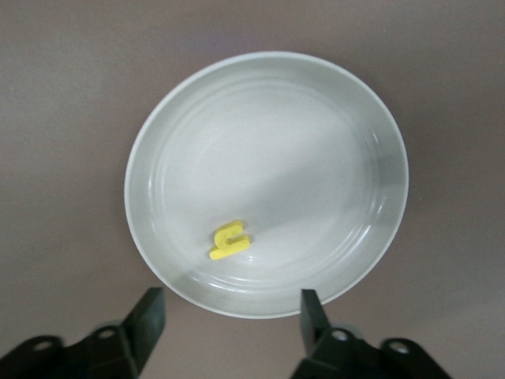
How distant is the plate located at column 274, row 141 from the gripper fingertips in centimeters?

Close to 11.2 cm.

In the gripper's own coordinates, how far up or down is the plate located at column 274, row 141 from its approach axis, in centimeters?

Move 8.8 cm up.

